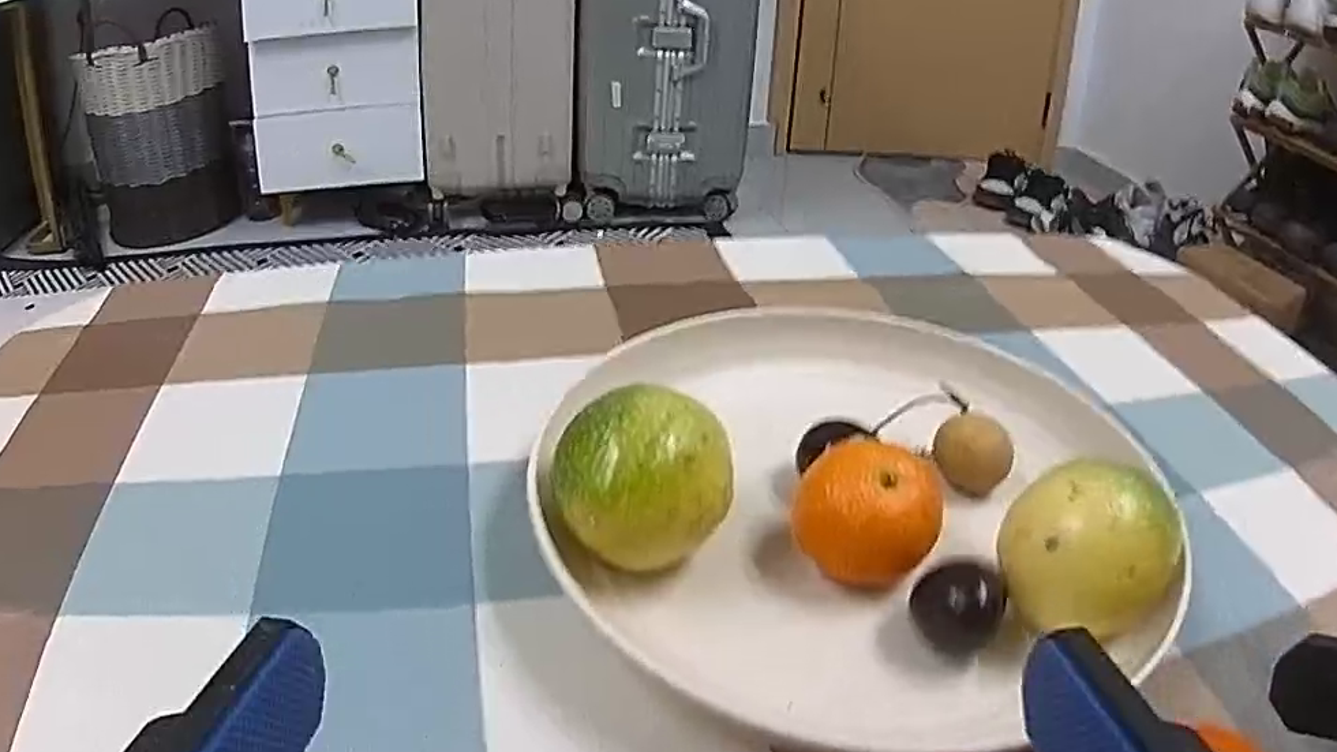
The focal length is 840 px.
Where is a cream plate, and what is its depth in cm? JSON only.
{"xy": [812, 663], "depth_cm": 20.5}
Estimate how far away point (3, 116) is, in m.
1.39
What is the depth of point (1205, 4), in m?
1.65
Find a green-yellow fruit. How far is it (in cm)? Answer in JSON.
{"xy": [644, 460], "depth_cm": 20.4}
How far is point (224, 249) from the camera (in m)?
1.52
